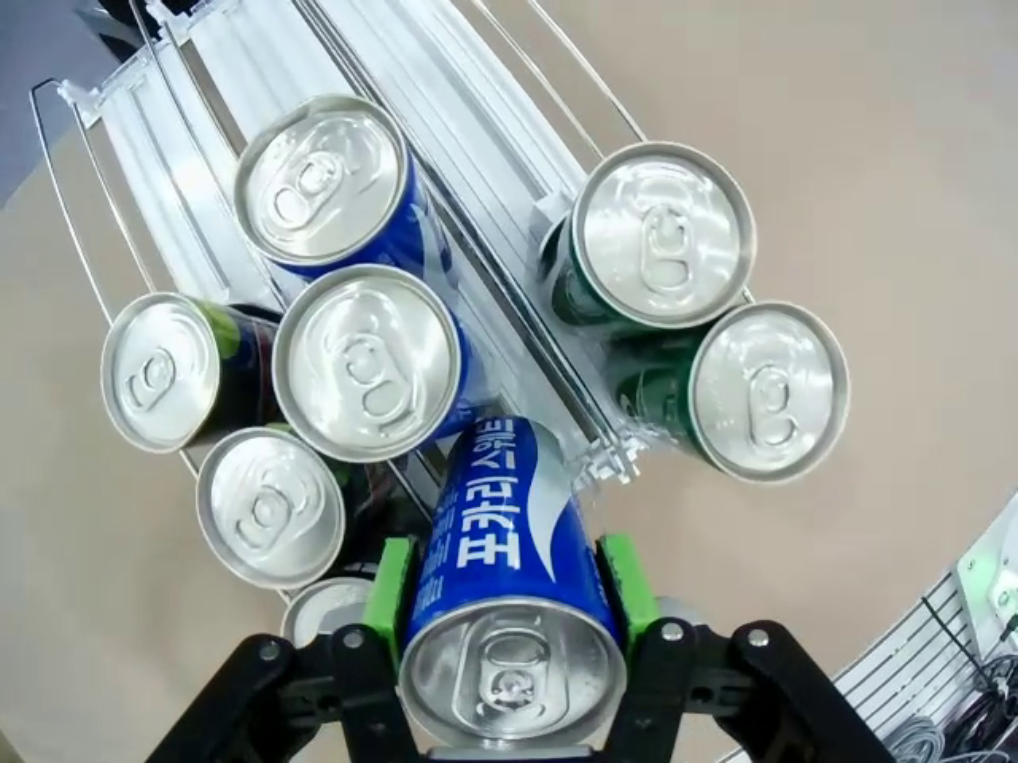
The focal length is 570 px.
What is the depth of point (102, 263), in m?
0.280
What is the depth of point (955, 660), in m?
0.455
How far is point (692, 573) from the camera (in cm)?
29.8
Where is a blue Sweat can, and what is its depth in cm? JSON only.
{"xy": [379, 377], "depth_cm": 14.3}
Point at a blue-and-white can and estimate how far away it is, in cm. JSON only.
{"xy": [330, 197], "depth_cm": 13.9}
